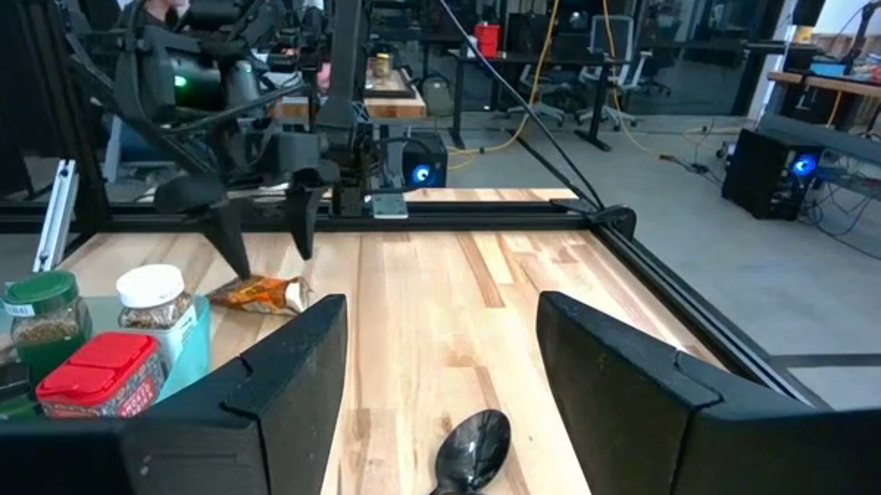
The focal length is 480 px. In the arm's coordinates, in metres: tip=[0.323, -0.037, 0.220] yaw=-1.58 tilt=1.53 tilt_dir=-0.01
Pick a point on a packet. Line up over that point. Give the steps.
Packet: at (261, 293)
Spot straight below the gripper: below the image
Gap right in the image ≈ -0.171 m
Gap up in the image ≈ 0.358 m
Image right, in the arm's axes = (cos(yaw), sin(yaw)) = (cos(-1.58), sin(-1.58)) = (-0.009, -1.000)
Image up, in the arm's axes = (-sin(yaw), cos(yaw)) = (1.000, -0.009)
Move = gap right × image right + gap up × image up = -0.171 × (-0.009, -1.000) + 0.358 × (1.000, -0.009) = (0.360, 0.168) m
New position = tip + move = (0.323, -0.037) + (0.360, 0.168) = (0.683, 0.131) m
Distance to move = √(0.360² + 0.168²) = 0.397 m
Lined up already (within 0.02 m)? 0.397 ≥ 0.02, so no
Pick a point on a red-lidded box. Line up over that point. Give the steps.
Red-lidded box: at (102, 373)
Spot straight below the gripper: below the image
Gap right in the image ≈ -0.211 m
Gap up in the image ≈ 0.156 m
Image right, in the arm's axes = (cos(yaw), sin(yaw)) = (cos(-1.58), sin(-1.58)) = (-0.009, -1.000)
Image up, in the arm's axes = (-sin(yaw), cos(yaw)) = (1.000, -0.009)
Move = gap right × image right + gap up × image up = -0.211 × (-0.009, -1.000) + 0.156 × (1.000, -0.009) = (0.158, 0.210) m
New position = tip + move = (0.323, -0.037) + (0.158, 0.210) = (0.481, 0.173) m
Distance to move = √(0.158² + 0.210²) = 0.263 m
Lined up already (within 0.02 m)? 0.263 ≥ 0.02, so no
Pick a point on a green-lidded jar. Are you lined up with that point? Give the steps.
Green-lidded jar: at (40, 307)
Spot straight below the gripper: below the image
Gap right in the image ≈ -0.276 m
Gap up in the image ≈ 0.199 m
Image right, in the arm's axes = (cos(yaw), sin(yaw)) = (cos(-1.58), sin(-1.58)) = (-0.009, -1.000)
Image up, in the arm's axes = (-sin(yaw), cos(yaw)) = (1.000, -0.009)
Move = gap right × image right + gap up × image up = -0.276 × (-0.009, -1.000) + 0.199 × (1.000, -0.009) = (0.201, 0.274) m
New position = tip + move = (0.323, -0.037) + (0.201, 0.274) = (0.524, 0.237) m
Distance to move = √(0.201² + 0.274²) = 0.340 m
Lined up (within 0.02 m)? 0.340 ≥ 0.02, so no
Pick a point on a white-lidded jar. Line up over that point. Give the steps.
White-lidded jar: at (153, 303)
Spot straight below the gripper: below the image
Gap right in the image ≈ -0.203 m
Gap up in the image ≈ 0.216 m
Image right, in the arm's axes = (cos(yaw), sin(yaw)) = (cos(-1.58), sin(-1.58)) = (-0.009, -1.000)
Image up, in the arm's axes = (-sin(yaw), cos(yaw)) = (1.000, -0.009)
Move = gap right × image right + gap up × image up = -0.203 × (-0.009, -1.000) + 0.216 × (1.000, -0.009) = (0.218, 0.201) m
New position = tip + move = (0.323, -0.037) + (0.218, 0.201) = (0.541, 0.164) m
Distance to move = √(0.218² + 0.201²) = 0.297 m
Lined up already (within 0.02 m)? 0.297 ≥ 0.02, so no
